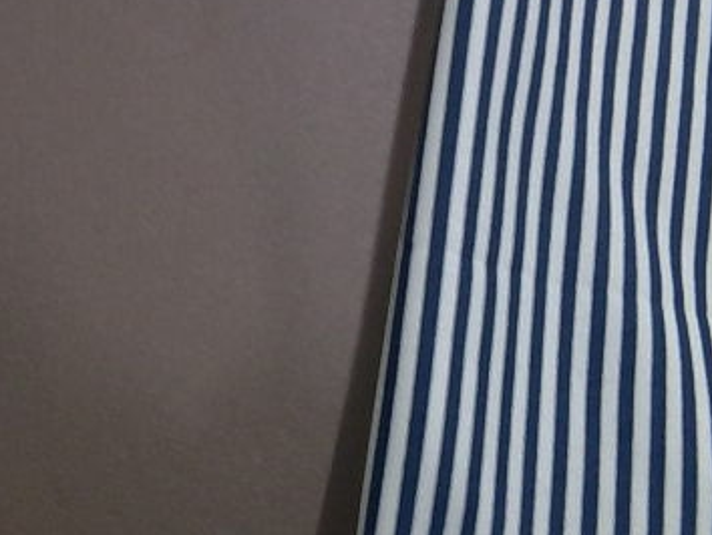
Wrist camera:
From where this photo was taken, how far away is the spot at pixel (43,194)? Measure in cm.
Around 16.9 centimeters
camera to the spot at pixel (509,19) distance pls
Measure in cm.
Around 19.8 centimeters
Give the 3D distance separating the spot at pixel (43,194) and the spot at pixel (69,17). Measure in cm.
Around 3.4 centimeters
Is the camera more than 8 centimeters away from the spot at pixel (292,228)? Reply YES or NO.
YES
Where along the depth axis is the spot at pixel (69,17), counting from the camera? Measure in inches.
Around 6.9 inches
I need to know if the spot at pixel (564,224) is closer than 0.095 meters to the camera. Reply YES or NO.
NO
